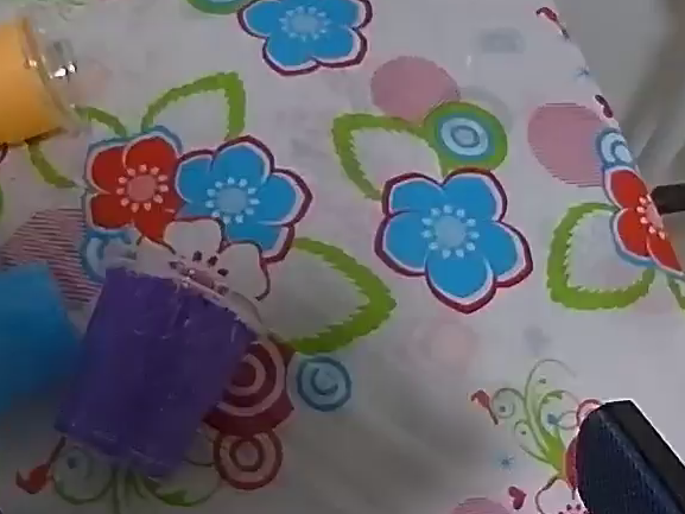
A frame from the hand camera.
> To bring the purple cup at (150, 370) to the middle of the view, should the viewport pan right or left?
left
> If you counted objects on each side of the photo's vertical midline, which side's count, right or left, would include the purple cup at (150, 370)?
left
